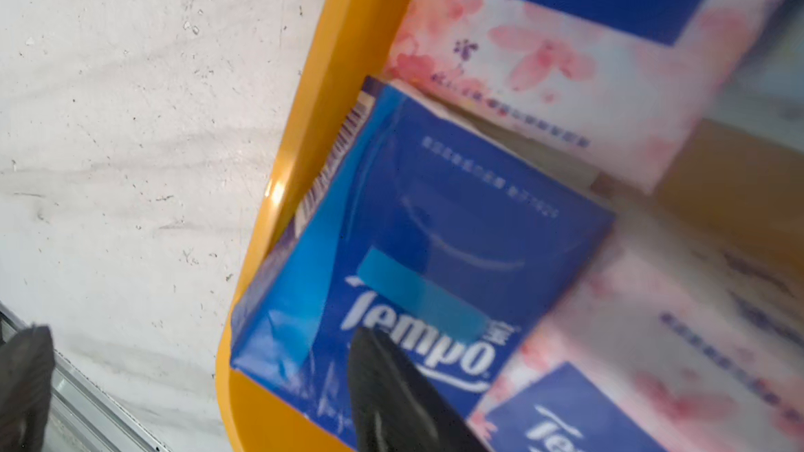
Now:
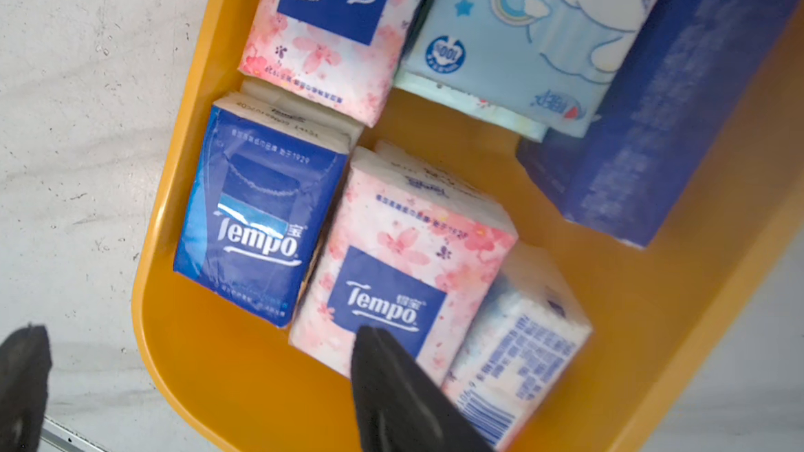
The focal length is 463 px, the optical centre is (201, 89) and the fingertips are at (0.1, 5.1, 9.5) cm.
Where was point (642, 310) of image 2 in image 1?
out of view
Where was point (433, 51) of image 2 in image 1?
out of view
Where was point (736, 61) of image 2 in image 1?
out of view
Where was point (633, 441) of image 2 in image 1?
out of view
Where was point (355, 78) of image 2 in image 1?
[625, 106]
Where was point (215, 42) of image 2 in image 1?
[348, 23]
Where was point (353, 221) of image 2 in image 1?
[588, 328]
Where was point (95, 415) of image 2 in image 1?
[184, 433]
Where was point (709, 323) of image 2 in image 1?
out of view
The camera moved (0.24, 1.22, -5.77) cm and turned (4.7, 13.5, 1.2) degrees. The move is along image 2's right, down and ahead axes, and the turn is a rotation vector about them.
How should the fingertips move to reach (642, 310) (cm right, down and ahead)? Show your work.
Same point in image 1: out of view, so can't triangulate
Depth ~ 14.0 cm
Right of the camera ~ 13.4 cm
Down from the camera ~ 6.2 cm
From the fingertips = (right, down, depth) - fingertips = (13.4, 6.2, 14.0) - (0.1, 5.1, 9.5) = (13.3, 1.1, 4.5) cm
Would closing now pinch that exact spot? no
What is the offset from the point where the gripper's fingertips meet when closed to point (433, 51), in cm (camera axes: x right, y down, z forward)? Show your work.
Same point in image 1: out of view, so can't triangulate
Depth ~ 14.4 cm
Right of the camera = (x - centre x) * depth / focal length = (433 - 201) * 14.4 / 463 = 7.2 cm
Down from the camera = (y - centre y) * depth / focal length = (51 - 89) * 14.4 / 463 = -1.2 cm
From the fingertips = (right, down, depth) - fingertips = (7.2, -1.2, 14.4) - (0.1, 5.1, 9.5) = (7.1, -6.3, 4.9) cm
Would closing now pinch that exact spot? no
